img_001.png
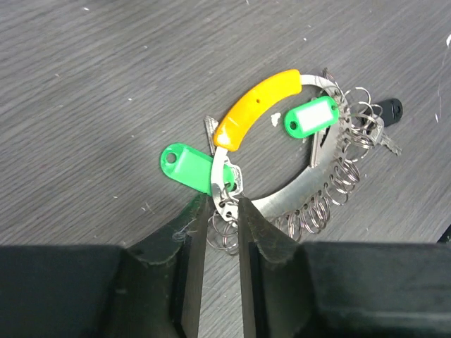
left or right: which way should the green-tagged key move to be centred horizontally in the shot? left
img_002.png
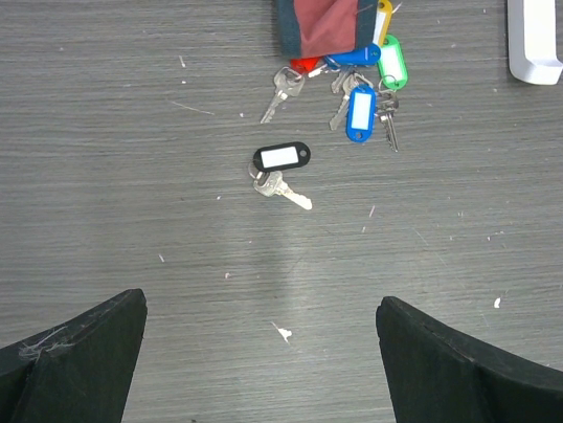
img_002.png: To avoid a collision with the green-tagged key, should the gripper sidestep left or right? left
